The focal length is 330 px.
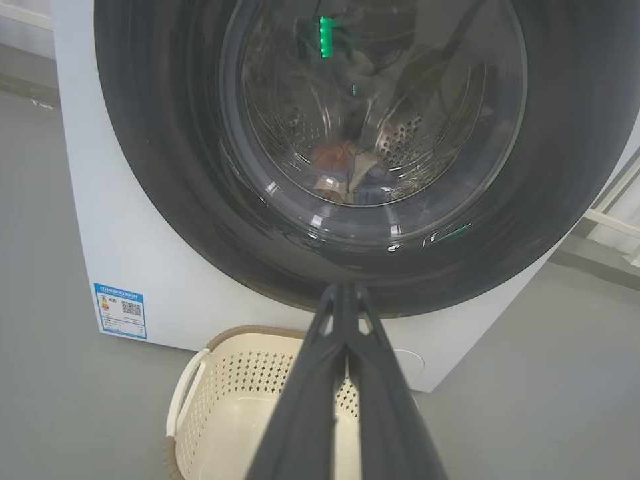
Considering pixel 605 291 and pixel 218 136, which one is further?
pixel 605 291

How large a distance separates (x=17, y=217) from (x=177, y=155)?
2.000ft

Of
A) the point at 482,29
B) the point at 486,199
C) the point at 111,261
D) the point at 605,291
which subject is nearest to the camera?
the point at 482,29

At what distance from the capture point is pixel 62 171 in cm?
81.5

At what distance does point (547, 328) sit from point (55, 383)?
42.48 inches

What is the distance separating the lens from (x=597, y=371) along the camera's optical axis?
76.0 centimetres

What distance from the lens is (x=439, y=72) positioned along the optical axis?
0.988ft

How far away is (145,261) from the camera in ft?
1.417

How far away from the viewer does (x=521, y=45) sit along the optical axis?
0.241 meters

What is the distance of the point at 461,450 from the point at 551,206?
45.4 cm

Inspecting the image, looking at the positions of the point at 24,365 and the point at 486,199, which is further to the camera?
the point at 24,365

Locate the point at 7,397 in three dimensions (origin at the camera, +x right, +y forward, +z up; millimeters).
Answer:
(-409, 448, -206)

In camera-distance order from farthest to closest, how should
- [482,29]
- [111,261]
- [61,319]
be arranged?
[61,319] > [111,261] > [482,29]

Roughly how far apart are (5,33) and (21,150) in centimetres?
45.4

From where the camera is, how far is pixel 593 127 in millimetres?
252

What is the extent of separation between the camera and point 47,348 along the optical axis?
1.685 feet

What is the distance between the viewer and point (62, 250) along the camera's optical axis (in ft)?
2.161

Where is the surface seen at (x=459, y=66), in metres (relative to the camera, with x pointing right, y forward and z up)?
(0.130, 0.286, 0.162)

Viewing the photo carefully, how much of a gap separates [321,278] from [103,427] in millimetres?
358

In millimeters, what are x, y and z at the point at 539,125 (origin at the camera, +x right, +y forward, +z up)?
(197, 269, 104)

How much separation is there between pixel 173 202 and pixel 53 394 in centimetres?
35.2

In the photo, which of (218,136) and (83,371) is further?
(83,371)

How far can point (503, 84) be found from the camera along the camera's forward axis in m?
0.269
